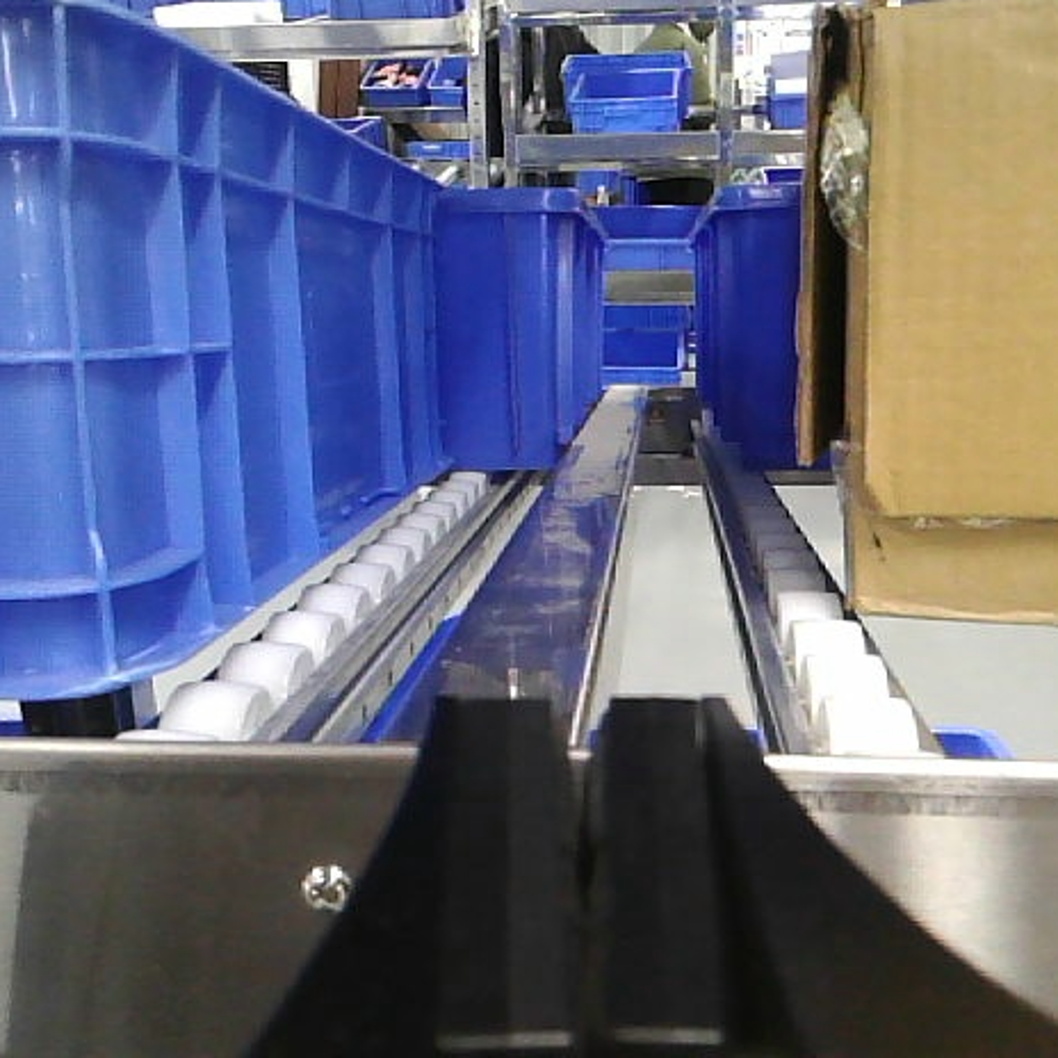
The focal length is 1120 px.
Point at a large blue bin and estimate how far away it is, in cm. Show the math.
Position in the image: (131, 407)
Endpoints: (144, 26), (144, 673)
Span in pixels = 673 − 26 = 647 px
Actual span ≈ 16.0 cm
Distance from the camera = focal length × actual span / span in pixels = 1120 × 16.0 / 647 = 27.7 cm
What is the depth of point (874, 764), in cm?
19.5
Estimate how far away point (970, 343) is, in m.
0.344
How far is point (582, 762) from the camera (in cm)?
11.8
